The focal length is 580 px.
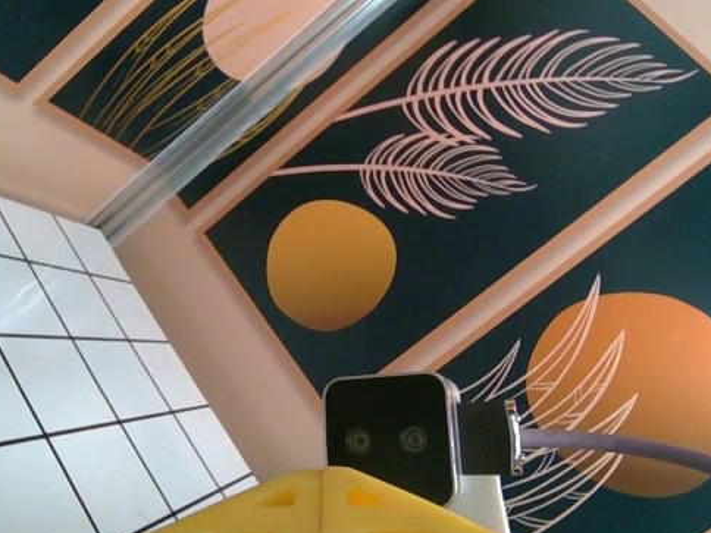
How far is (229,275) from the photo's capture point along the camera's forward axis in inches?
31.69

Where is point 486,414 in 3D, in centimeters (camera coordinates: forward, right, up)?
(18.1, 4.0, -4.6)

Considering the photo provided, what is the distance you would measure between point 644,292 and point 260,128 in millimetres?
540

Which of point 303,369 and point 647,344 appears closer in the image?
point 647,344

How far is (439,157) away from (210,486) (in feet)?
1.60

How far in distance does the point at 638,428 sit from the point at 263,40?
26.06 inches

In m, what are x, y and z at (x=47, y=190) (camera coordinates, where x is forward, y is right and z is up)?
(0.715, -0.393, 0.098)

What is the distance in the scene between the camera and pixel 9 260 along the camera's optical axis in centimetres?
55.3

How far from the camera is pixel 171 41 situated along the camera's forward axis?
2.184 ft

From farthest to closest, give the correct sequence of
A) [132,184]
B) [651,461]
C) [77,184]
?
[132,184], [77,184], [651,461]

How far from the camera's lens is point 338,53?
2.696 ft

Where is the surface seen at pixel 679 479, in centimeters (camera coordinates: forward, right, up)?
(66.2, 36.0, -23.8)

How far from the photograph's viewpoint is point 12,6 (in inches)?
19.95

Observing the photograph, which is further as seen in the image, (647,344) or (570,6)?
(570,6)

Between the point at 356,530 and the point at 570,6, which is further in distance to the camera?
the point at 570,6

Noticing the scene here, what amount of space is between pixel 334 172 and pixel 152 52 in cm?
27.5

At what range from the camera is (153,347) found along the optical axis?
697 millimetres

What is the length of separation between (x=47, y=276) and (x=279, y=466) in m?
0.37

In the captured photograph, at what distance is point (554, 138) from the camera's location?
0.74 m

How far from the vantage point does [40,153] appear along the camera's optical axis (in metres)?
0.66

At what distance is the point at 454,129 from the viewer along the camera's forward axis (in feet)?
2.53

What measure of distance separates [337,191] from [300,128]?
0.357ft

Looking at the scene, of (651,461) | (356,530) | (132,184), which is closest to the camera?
(356,530)
